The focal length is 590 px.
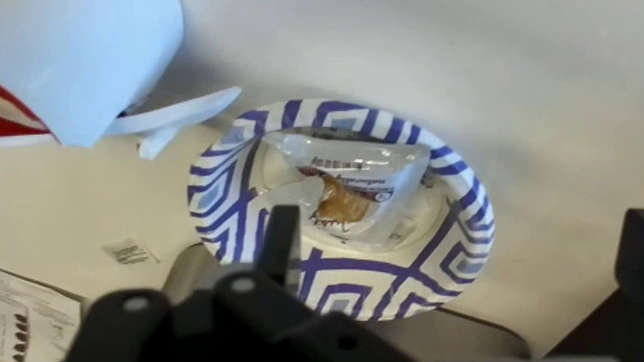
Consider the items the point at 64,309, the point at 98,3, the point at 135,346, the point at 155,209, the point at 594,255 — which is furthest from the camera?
the point at 64,309

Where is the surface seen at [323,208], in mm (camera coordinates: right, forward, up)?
(1, 300, -14)

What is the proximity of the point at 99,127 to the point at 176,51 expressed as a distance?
86mm

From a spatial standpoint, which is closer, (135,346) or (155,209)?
(135,346)

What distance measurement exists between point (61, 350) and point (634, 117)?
461mm

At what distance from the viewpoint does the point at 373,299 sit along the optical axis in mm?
338

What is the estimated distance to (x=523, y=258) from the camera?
1.099 feet

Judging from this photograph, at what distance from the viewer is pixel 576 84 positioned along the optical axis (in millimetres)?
251

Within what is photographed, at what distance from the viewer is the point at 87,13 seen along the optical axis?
8.22 inches

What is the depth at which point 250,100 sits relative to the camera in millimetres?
294

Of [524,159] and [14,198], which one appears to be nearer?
[524,159]

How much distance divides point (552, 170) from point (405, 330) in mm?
134

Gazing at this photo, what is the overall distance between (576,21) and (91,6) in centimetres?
18.4

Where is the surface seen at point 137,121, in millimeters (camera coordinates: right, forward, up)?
(-66, 216, 21)

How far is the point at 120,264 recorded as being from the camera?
41.5cm

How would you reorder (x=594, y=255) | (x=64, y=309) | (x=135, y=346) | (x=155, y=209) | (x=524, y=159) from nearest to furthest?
(x=135, y=346) → (x=524, y=159) → (x=594, y=255) → (x=155, y=209) → (x=64, y=309)

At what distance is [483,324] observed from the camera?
1.244 ft

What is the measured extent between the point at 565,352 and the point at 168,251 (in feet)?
0.86

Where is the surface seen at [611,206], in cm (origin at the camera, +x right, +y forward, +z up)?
(14.6, 29.5, -1.3)

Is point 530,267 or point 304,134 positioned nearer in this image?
point 304,134

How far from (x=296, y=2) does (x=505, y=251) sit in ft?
0.60

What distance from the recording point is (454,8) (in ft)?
0.78

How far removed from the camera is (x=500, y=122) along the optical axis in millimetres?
273
